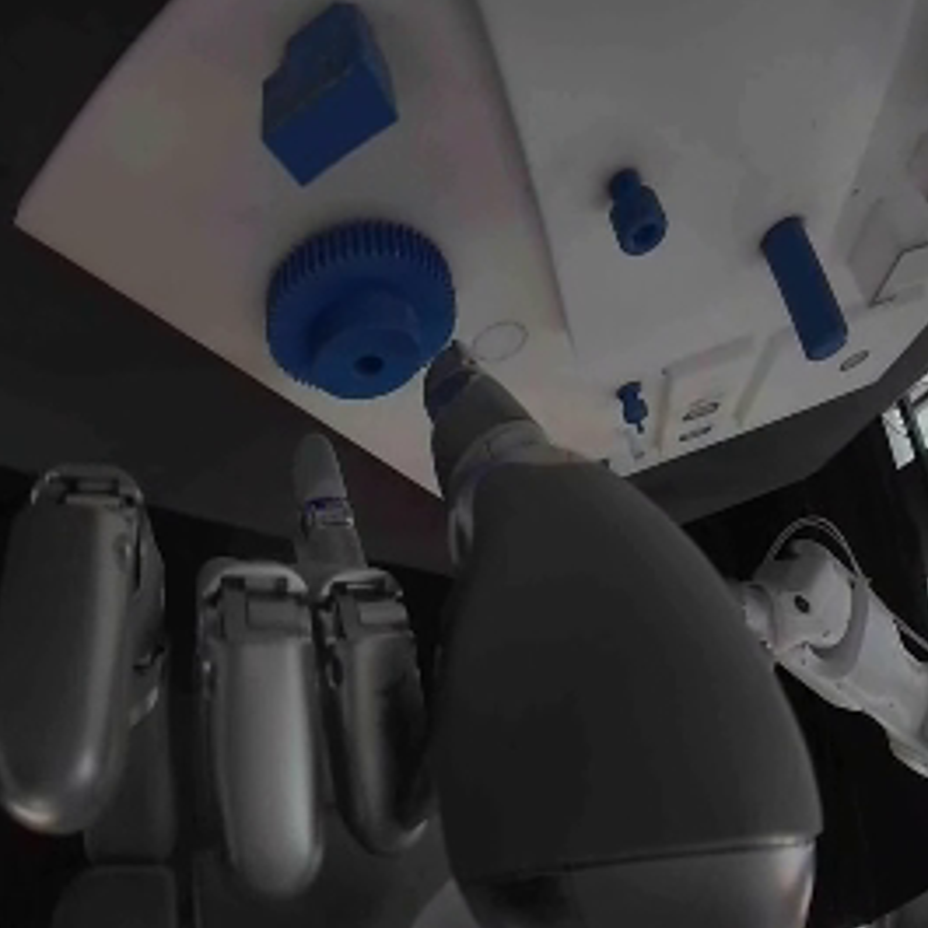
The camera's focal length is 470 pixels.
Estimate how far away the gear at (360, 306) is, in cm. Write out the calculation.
Actual span ≈ 4.8 cm
Edges: (360, 222), (360, 400)
Span in pixels = 400 - 222 = 178 px
Distance = focal length × actual span / span in pixels = 470 × 4.8 / 178 = 12.7 cm
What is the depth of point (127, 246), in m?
0.105
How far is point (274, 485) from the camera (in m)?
0.268
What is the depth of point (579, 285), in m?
0.139
